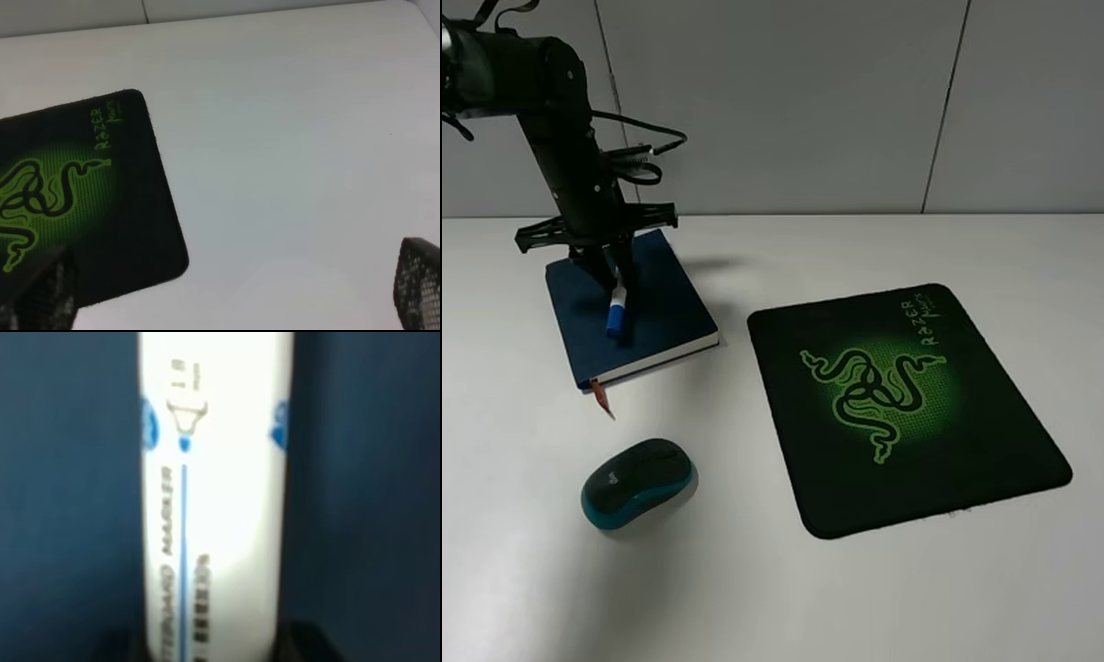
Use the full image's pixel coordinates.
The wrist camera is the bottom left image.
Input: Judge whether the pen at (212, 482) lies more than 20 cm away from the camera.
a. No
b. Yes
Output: a
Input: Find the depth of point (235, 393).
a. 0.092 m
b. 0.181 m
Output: a
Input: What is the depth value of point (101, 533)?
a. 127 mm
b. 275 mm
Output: a
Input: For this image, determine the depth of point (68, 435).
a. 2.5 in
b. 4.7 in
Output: b
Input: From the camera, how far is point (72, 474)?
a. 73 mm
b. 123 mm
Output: b
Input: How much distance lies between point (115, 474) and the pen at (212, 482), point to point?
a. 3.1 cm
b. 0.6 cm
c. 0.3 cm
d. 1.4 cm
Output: a
